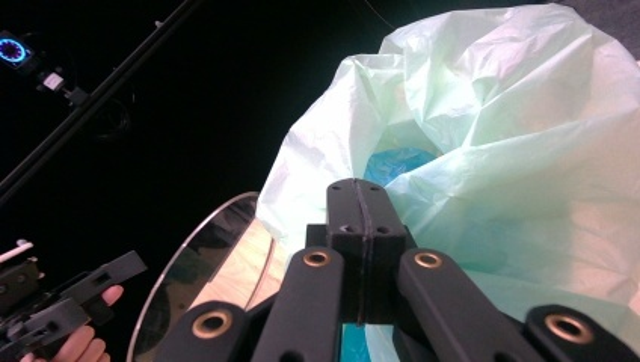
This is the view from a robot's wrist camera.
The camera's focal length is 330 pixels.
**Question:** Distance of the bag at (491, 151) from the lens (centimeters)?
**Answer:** 10.5 cm

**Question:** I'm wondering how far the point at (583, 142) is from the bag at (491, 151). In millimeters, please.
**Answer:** 29 mm

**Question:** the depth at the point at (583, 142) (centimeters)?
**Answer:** 10.3 cm

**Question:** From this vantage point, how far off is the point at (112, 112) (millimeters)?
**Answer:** 967 mm

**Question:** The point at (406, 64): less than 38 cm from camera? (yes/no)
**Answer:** yes

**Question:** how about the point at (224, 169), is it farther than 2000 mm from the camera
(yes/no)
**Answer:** no

